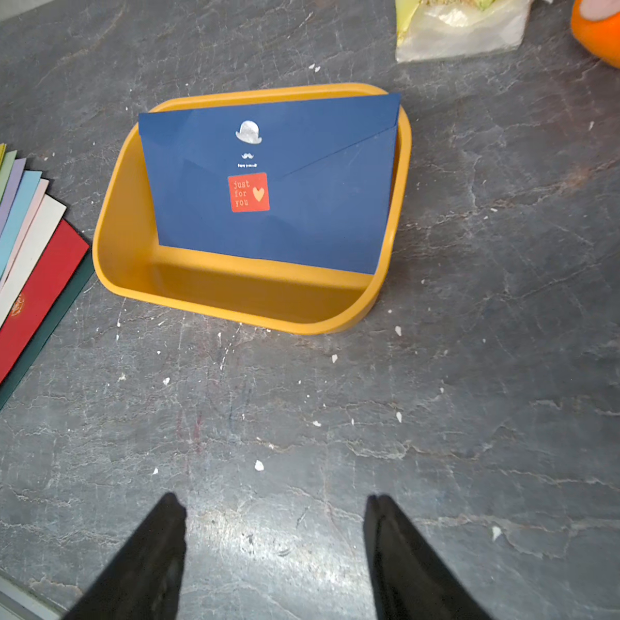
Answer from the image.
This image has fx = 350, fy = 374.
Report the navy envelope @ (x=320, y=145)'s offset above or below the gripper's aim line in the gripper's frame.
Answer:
up 77 millimetres
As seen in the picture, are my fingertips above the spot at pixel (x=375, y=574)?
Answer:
yes
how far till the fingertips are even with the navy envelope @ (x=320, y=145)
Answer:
186 millimetres
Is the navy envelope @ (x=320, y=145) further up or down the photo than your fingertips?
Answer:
up
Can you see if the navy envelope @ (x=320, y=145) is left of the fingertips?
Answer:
no
